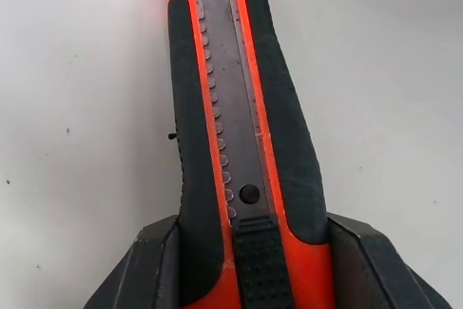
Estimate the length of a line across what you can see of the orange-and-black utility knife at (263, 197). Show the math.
True size ≈ 3.3 cm
Opposite edges: (182, 200), (323, 196)
Apparent size = √((323 - 182)² + (200 - 196)²) = 141 px
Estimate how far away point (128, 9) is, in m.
0.126
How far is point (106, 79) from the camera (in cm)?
12.2
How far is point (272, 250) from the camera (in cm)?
8.5
